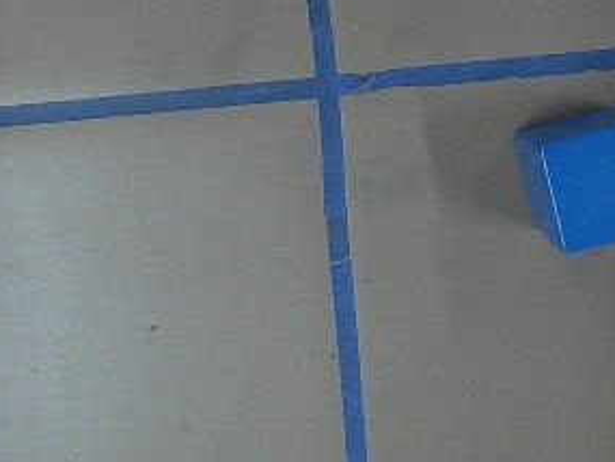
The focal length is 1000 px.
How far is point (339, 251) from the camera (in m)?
0.48
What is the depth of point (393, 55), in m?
0.47
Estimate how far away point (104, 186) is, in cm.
47.9
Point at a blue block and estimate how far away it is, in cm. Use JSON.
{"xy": [592, 165], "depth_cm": 42.2}
